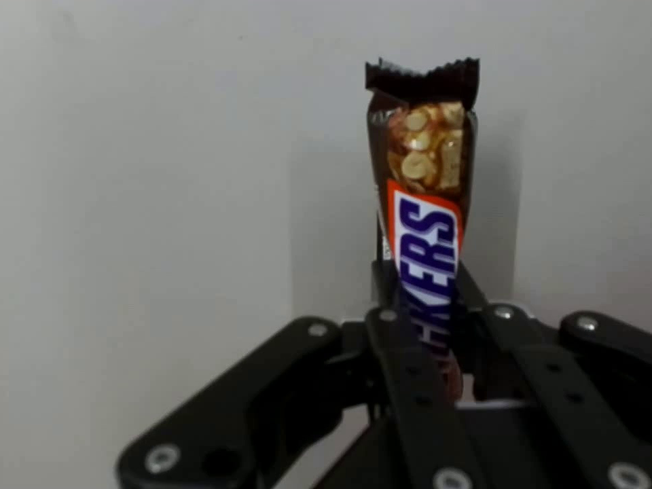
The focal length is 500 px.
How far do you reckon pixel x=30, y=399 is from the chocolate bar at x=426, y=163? 7.8 inches
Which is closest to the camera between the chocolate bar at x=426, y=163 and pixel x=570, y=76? The chocolate bar at x=426, y=163
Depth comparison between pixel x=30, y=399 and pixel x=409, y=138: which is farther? Pixel x=30, y=399
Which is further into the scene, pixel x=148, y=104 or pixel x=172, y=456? Pixel x=148, y=104
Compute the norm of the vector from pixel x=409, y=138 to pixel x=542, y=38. 3.1 inches
